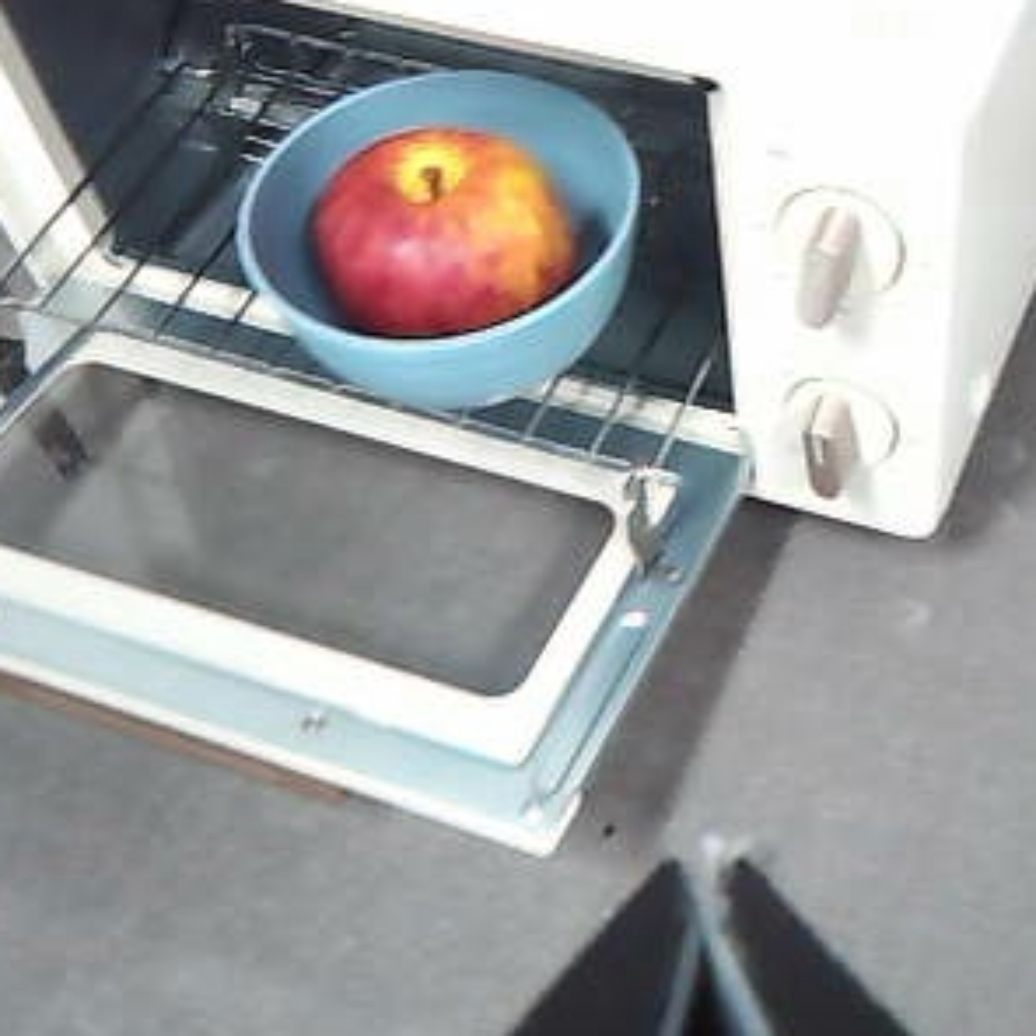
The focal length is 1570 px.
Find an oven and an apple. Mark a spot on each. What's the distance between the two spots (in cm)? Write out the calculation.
Oven: at (810, 299), depth: about 42.7 cm
Apple: at (439, 229), depth: about 44.9 cm
Offset across the image: about 10.7 cm
Depth offset = 44.9 - 42.7 = 2.2 cm
Total distance = sqrt(offset across the image^2 + depth offset^2) = sqrt(10.7^2 + 2.2^2) = 10.9 cm
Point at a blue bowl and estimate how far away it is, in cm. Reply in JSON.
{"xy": [477, 369], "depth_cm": 44.2}
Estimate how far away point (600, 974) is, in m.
0.104
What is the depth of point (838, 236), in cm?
41.7
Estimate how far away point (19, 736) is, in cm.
53.9
